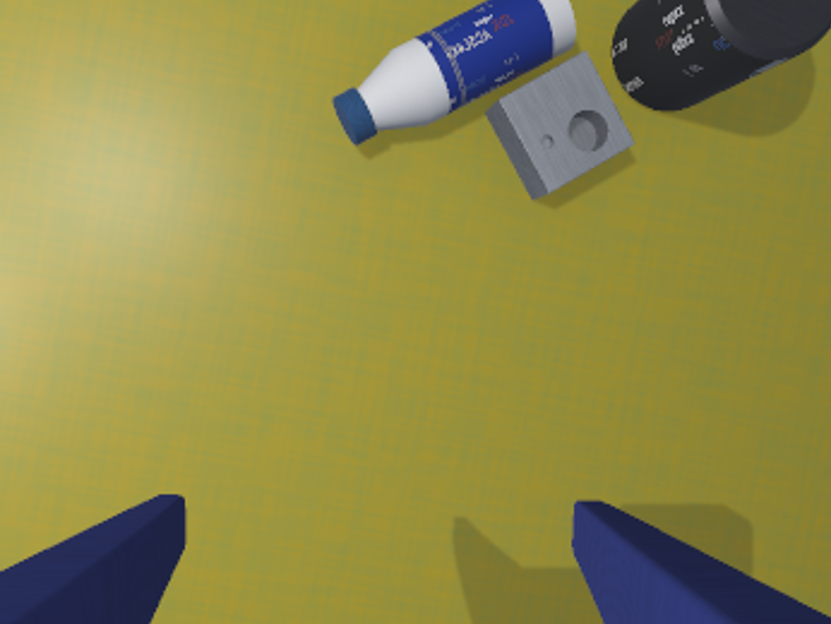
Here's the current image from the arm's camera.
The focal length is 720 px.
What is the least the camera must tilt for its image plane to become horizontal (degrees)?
9
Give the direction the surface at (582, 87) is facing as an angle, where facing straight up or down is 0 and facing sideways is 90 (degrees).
0
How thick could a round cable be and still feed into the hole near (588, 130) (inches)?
1.0
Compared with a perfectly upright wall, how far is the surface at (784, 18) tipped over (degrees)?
90
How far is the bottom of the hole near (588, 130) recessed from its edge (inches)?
0.7
